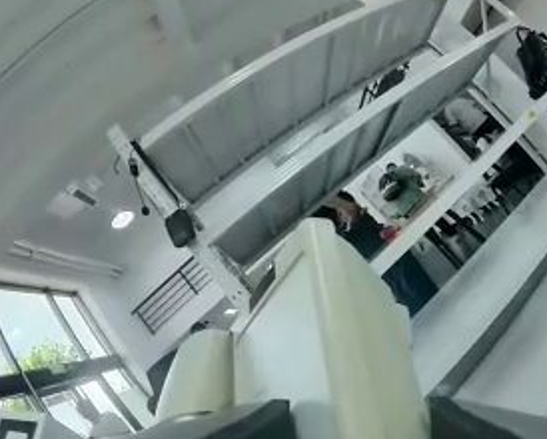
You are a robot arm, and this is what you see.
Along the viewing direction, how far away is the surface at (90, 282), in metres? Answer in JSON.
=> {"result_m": 7.142}
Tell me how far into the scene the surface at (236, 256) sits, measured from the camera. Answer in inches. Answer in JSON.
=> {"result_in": 55.3}
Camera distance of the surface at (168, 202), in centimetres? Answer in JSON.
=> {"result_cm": 97.6}
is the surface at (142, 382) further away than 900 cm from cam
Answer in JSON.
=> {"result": false}
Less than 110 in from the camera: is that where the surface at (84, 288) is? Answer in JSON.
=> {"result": false}
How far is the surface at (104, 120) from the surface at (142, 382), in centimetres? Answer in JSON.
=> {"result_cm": 600.6}
